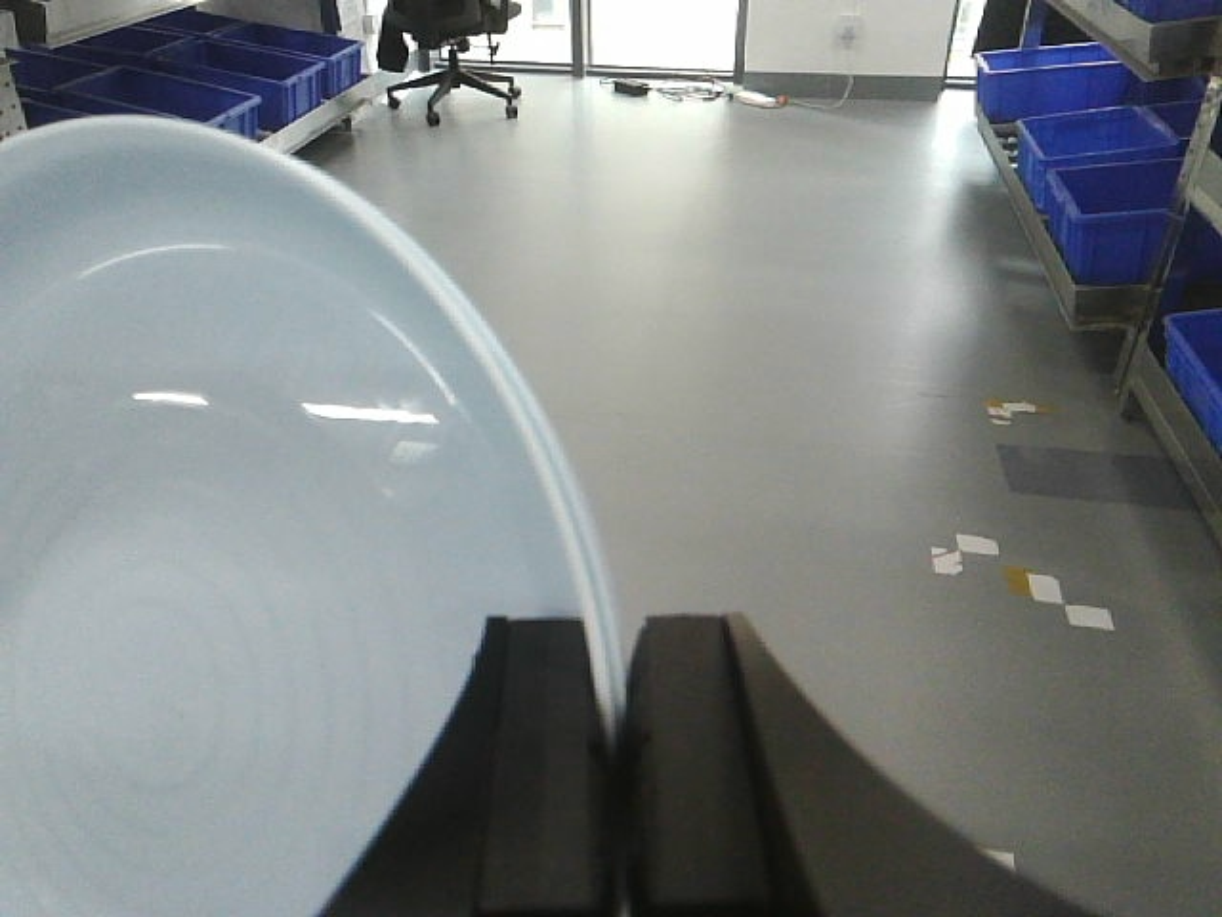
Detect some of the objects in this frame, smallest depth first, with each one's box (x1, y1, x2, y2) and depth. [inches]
- blue plastic bin: [1165, 309, 1222, 451]; 71.4 in
- metal shelf rack: [978, 0, 1222, 544]; 74.1 in
- blue plastic bin: [1048, 160, 1180, 287]; 82.5 in
- blue plastic bin: [1018, 107, 1180, 212]; 108.1 in
- blue plastic bin: [61, 67, 260, 138]; 115.2 in
- blue plastic bin: [155, 38, 325, 130]; 128.8 in

